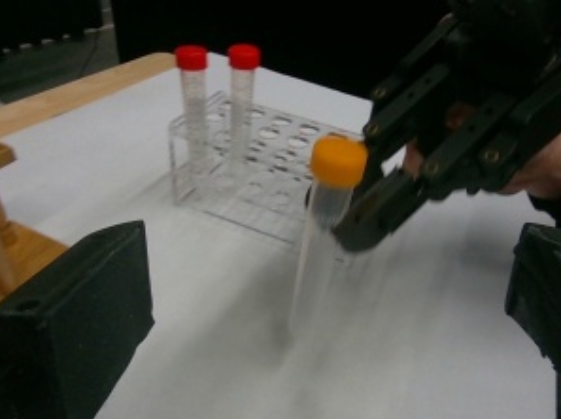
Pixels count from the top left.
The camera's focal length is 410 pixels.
<question>Measure the width of the orange cap at pixel <339, 155> from the image.
a: 0.019 metres b: 0.037 metres</question>
<answer>a</answer>
<question>Can you tell how far the orange cap at pixel <339, 155> is from the camera?
a: 0.022 metres b: 0.148 metres c: 0.079 metres d: 0.042 metres</question>
<answer>b</answer>
